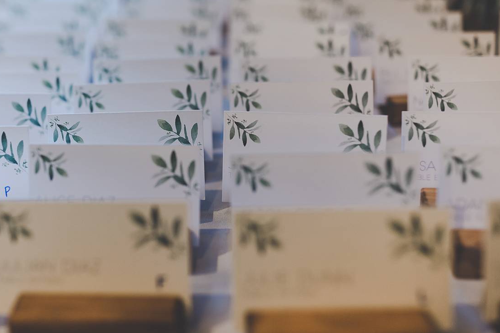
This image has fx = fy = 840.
> What's the distance to point (x=461, y=196) from the camera position? Use inches.
15.1 inches.
> What's the distance to the escort card seen at (x=342, y=260) from the camera position? Use inches.
13.7 inches.
> What's the distance to point (x=170, y=159) from the camera position? Use inches.
15.5 inches.
> What's the distance to point (x=67, y=190) from the camera position? Use inches.
15.5 inches.
> What's the distance to point (x=263, y=218) from the camera position? Use inches.
13.7 inches.
> Please give distance of the escort card seen at (x=342, y=260) from point (x=67, y=190). Use inches.
5.2 inches.
> Can you measure point (x=263, y=218) to point (x=170, y=159)? Use inches.
2.5 inches.
